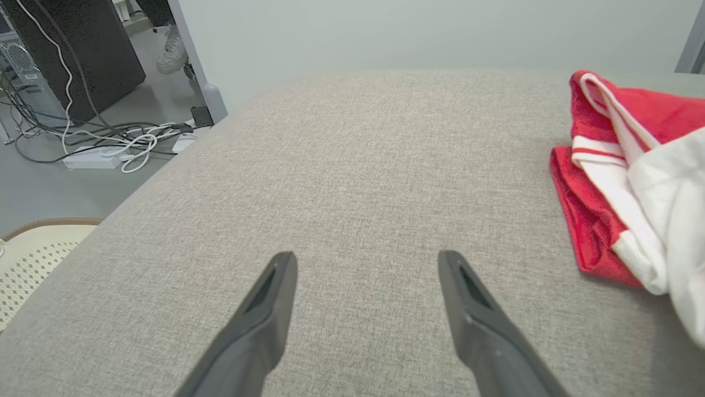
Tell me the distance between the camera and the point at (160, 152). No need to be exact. About 1211 millimeters
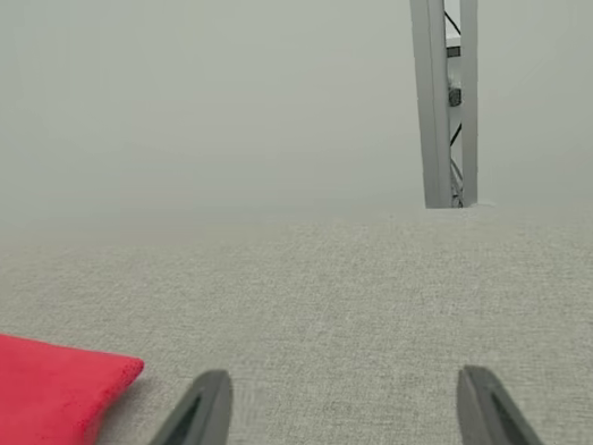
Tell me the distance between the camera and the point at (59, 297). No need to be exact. About 382 millimeters
